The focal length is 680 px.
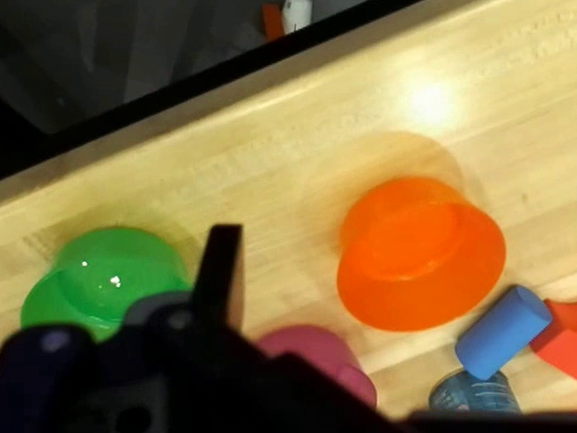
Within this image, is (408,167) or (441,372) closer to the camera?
(408,167)

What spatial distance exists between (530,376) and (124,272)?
0.380m

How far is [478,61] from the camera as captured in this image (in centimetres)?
42.7

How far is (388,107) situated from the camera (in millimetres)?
438

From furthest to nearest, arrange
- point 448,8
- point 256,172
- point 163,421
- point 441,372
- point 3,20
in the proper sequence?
point 3,20, point 441,372, point 256,172, point 448,8, point 163,421

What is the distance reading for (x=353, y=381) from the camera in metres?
0.527

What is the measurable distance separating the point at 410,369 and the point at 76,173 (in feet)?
1.077

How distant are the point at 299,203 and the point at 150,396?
0.364m

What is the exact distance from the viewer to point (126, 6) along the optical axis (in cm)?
133.3

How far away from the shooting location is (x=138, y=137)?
442 millimetres

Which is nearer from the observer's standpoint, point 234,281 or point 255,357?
point 255,357

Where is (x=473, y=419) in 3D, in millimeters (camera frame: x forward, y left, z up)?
(96, -26, -28)

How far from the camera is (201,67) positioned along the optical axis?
4.640ft

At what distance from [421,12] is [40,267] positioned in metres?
0.307

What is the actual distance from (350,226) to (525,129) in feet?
0.451

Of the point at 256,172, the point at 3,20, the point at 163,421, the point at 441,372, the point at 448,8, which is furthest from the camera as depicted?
the point at 3,20

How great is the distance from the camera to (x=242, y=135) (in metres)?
0.436

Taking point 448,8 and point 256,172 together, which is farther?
point 256,172

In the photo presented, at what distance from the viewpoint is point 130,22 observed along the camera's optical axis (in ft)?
4.429

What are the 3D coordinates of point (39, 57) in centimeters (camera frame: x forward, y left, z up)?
(137.2, 50.1, 32.2)

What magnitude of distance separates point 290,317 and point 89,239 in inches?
6.66

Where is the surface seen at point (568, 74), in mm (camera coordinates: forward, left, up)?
(441, -185, 94)

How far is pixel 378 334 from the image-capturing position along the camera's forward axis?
1.846 feet
